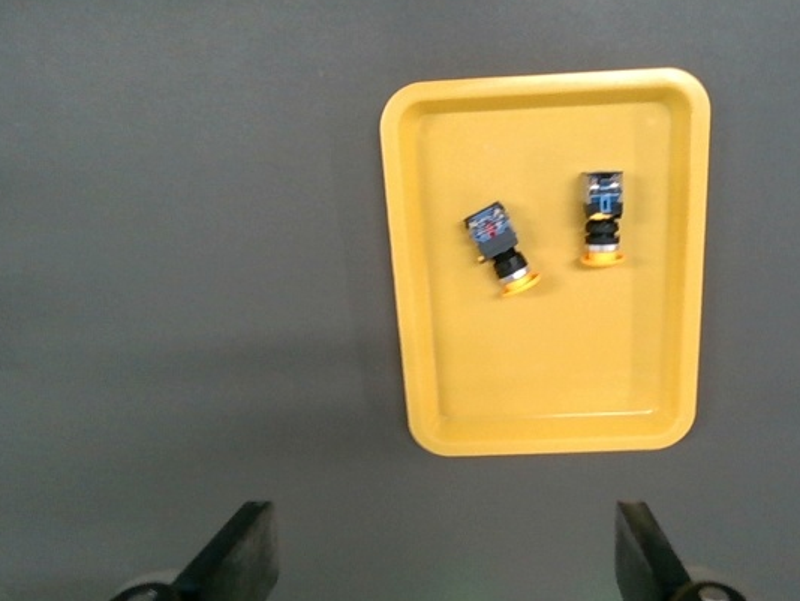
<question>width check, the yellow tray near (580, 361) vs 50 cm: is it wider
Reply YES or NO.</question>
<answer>NO</answer>
